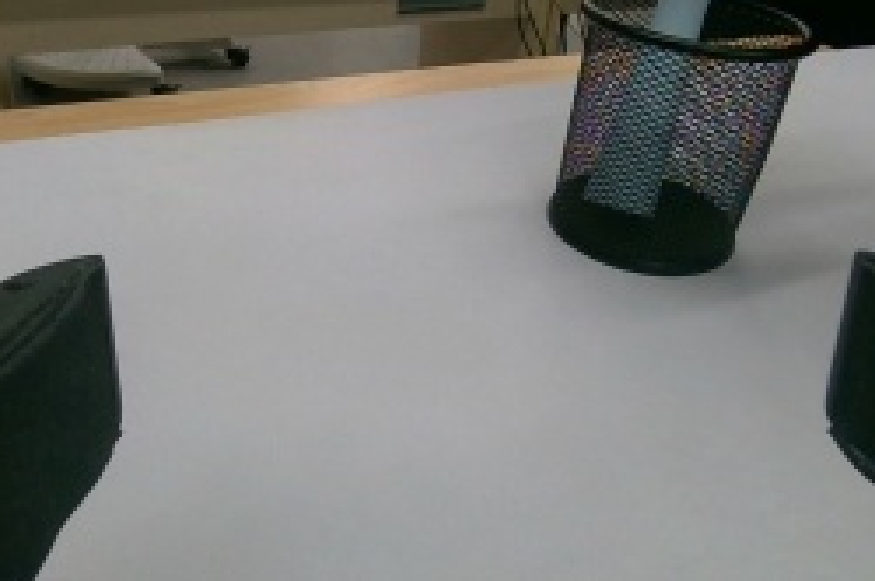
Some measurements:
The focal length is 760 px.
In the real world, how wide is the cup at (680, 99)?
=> around 7.7cm
